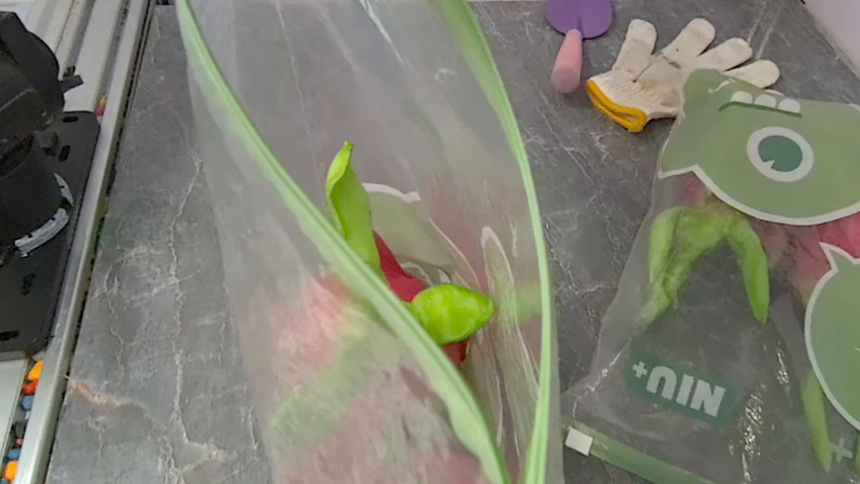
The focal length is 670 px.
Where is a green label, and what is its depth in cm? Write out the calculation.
Position in the image: (661, 380)
Endpoints: (626, 367), (734, 409)
Span in pixels = √((734 - 626)² + (409 - 367)²) = 116 px
True span ≈ 6.4 cm
Depth = focal length · true span / span in pixels = 670 · 6.4 / 116 = 37.0 cm
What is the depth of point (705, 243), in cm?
42.7
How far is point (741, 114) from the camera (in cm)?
47.6
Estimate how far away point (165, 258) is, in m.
0.457
